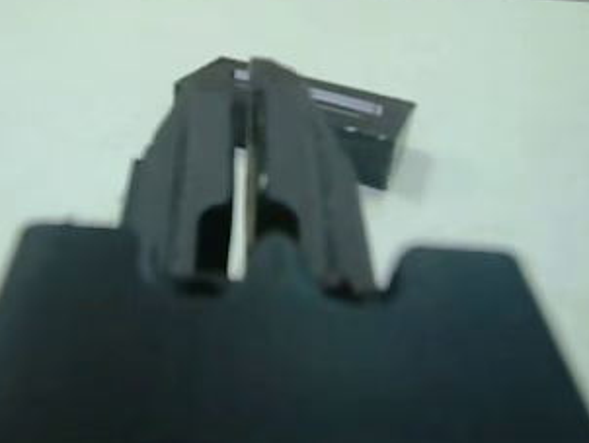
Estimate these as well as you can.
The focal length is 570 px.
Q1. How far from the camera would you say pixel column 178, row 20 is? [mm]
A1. Approximately 483 millimeters.

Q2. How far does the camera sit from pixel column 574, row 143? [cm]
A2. Approximately 34.5 centimeters.

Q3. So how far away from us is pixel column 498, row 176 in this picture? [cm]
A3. Approximately 29.8 centimeters.

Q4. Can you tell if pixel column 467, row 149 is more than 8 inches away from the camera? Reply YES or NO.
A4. YES.

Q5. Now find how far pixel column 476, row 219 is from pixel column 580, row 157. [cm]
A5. Approximately 11.2 centimeters.

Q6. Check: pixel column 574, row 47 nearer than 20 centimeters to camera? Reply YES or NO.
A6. NO.

